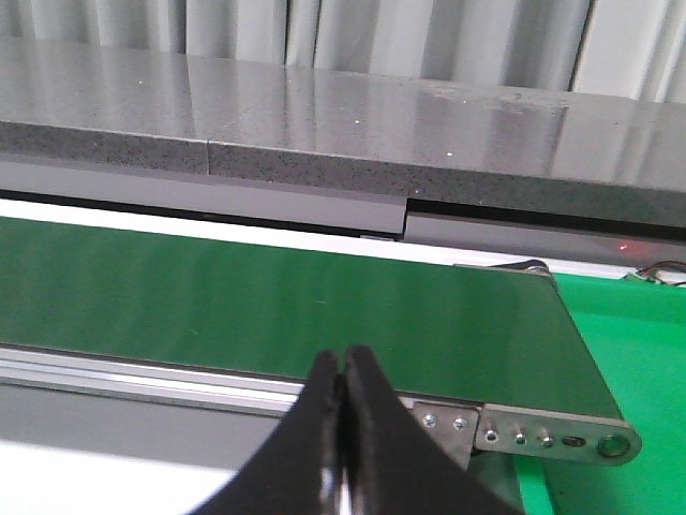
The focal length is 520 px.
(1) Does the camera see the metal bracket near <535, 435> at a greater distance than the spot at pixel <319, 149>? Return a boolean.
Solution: false
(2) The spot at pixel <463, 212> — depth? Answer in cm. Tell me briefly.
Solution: I'd estimate 60.9 centimeters.
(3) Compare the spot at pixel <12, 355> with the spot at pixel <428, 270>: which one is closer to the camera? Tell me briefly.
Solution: That's the spot at pixel <12, 355>.
